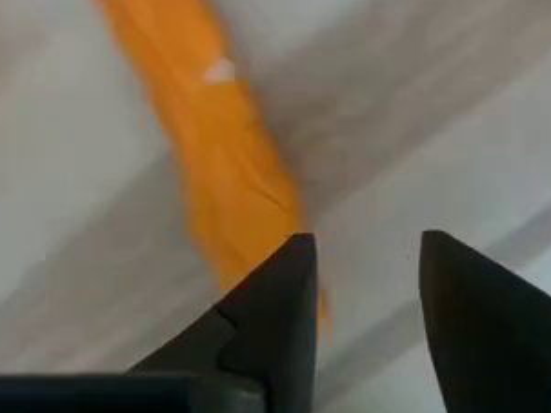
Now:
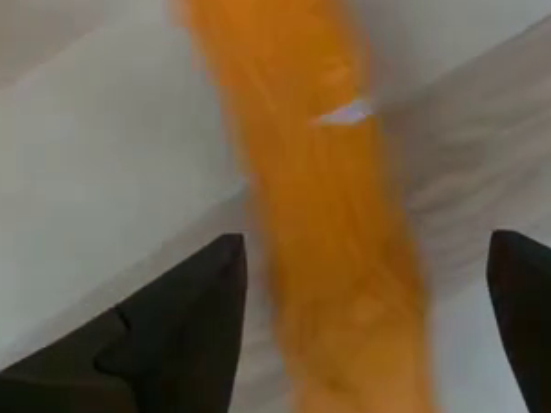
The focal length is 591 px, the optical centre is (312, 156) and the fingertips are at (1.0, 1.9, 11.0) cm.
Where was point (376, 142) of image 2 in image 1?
[243, 94]
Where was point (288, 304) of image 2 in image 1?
[199, 212]
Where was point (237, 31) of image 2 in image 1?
[142, 28]
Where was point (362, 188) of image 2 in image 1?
[237, 124]
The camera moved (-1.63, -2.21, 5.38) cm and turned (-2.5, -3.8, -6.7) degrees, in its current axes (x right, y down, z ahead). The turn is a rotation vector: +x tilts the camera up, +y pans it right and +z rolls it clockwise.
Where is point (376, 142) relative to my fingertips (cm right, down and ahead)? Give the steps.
In image 1: (243, 94)
Lens distortion: small
With the camera's turn undone = (243, 94) rotated by (2.5, 3.8, 6.7) degrees = (291, 63)
Disparity in x = 291 − 376 = -85 px
Pixels from centre = 291 − 312 = -21 px
Depth = (focal length × move right − pixels from centre × move ahead) / disparity = (591 × (-1.63) − (-21) × 5.38) / (-85) = (-963.33 − (-112.98)) / (-85) = -850.35 / (-85) = 10.0 cm
Right of the camera = (x − centre x) × depth / focal length = (376 − 312) × 10.0 / 591 = 1.1 cm
Down from the camera = (y − centre y) × depth / focal length = (142 − 156) × 10.0 / 591 = -0.2 cm
Offset = (right, down, depth) − fingertips = (1.1, -0.2, 10.0) − (1.0, 1.9, 11.0) = (0.1, -2.1, -1.0) cm
If I closed now, would that point be between the fingertips? no
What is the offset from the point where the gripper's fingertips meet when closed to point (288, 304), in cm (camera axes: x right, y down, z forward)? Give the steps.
In image 1: (199, 212)
Lens distortion: small
With the camera's turn undone = (199, 212) rotated by (2.5, 3.8, 6.7) degrees = (235, 175)
Disparity in y = 175 − 304 = -129 px
Pixels from centre = 175 − 156 = 19 px
Depth = (focal length × move down − pixels from centre × move ahead) / disparity = (591 × (-2.21) − 19 × 5.38) / (-129) = (-1306.11 − 102.22) / (-129) = -1408.33 / (-129) = 10.9 cm
Right of the camera = (x − centre x) × depth / focal length = (288 − 312) × 10.9 / 591 = -0.4 cm
Down from the camera = (y − centre y) × depth / focal length = (304 − 156) × 10.9 / 591 = 2.7 cm
Offset = (right, down, depth) − fingertips = (-0.4, 2.7, 10.9) − (1.0, 1.9, 11.0) = (-1.4, 0.8, -0.1) cm
If I closed now, would that point be between the fingertips? yes
